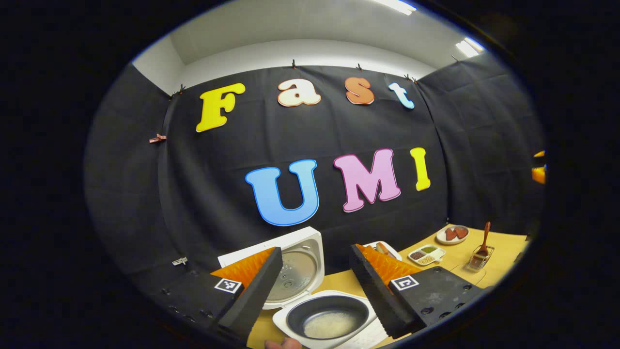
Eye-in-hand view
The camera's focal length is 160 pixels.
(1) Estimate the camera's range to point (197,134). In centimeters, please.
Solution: Looking through the camera, point (197,134) is about 61.5 cm away.
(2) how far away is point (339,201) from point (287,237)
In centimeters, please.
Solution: The 3D distance between point (287,237) and point (339,201) comes to 43.9 cm.
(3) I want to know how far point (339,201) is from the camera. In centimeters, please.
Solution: Looking through the camera, point (339,201) is about 68.4 cm away.
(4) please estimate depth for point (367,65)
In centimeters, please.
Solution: In camera coordinates, point (367,65) has a depth of 88.0 cm.
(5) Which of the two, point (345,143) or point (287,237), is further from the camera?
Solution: Out of point (345,143) and point (287,237), the one further from the camera is point (345,143).
